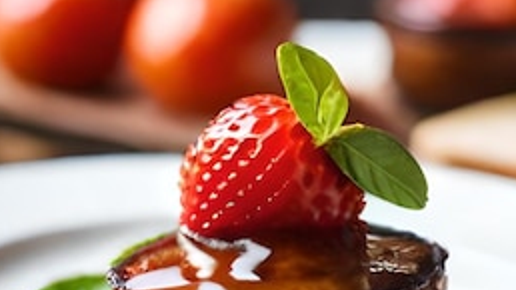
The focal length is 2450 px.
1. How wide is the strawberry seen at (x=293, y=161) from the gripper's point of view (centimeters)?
approximately 4.5 centimeters
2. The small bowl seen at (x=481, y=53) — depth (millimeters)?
approximately 900 millimeters
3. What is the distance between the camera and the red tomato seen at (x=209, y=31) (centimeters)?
approximately 90.4 centimeters
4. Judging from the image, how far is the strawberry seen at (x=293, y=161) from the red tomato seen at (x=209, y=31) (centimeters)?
approximately 31.2 centimeters
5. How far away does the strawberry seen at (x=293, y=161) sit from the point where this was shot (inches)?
approximately 23.5 inches
